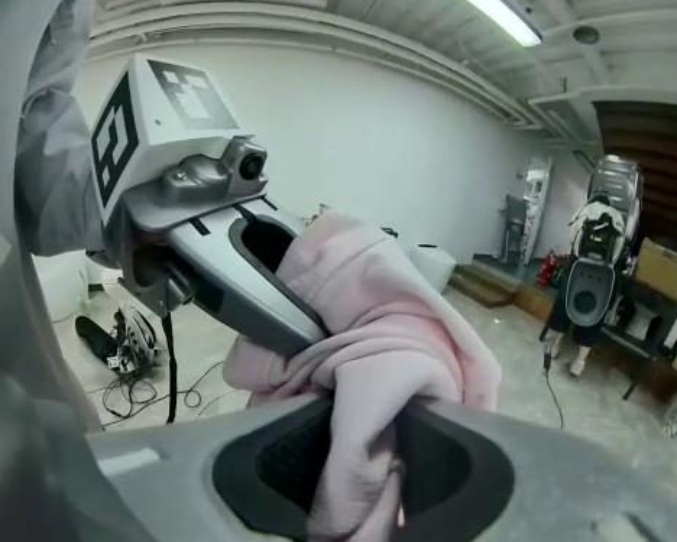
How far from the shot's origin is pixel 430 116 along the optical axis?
212.7cm

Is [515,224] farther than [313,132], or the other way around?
[515,224]

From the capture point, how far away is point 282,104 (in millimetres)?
1804

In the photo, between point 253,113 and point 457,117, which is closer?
point 253,113

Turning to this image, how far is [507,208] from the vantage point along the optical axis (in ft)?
8.810

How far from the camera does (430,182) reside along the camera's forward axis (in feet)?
7.892

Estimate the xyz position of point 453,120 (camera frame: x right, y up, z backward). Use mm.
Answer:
(1364, 1904, -2196)

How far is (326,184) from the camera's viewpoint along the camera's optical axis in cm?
215.9

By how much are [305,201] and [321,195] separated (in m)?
0.171

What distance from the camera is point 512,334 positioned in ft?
5.277

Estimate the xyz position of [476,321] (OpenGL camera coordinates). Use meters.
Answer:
(1.344, -0.491, -1.839)

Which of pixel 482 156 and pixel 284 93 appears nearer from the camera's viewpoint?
pixel 284 93

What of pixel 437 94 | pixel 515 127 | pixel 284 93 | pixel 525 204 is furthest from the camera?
pixel 525 204

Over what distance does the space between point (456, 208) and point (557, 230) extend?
109.10 inches

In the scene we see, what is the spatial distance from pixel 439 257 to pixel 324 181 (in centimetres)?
147.4

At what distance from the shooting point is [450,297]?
2357 millimetres

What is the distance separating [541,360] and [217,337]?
8.336 ft

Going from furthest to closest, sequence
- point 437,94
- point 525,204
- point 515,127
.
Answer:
point 525,204 > point 515,127 > point 437,94

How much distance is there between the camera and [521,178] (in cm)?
278.3

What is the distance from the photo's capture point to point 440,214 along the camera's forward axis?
258.9 cm

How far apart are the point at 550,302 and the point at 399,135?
2.531m

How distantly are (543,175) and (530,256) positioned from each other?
1551mm

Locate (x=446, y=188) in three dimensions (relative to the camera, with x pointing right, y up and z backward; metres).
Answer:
(1.341, 1.071, -2.483)
